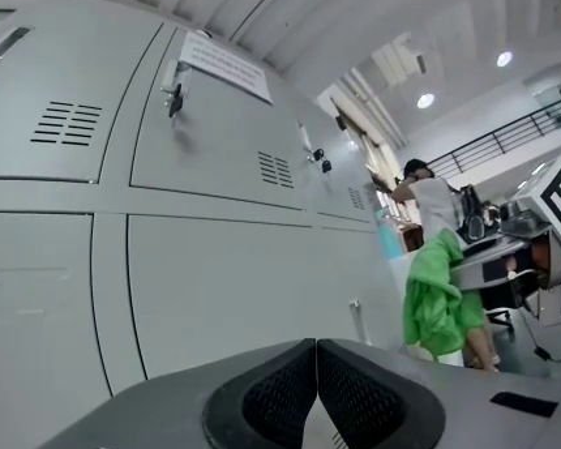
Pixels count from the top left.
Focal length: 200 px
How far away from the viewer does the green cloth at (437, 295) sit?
0.139 m.
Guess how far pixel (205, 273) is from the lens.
0.194 m.
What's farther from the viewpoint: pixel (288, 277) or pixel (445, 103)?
Pixel (445, 103).
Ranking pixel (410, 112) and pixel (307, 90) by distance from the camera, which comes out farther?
Pixel (410, 112).
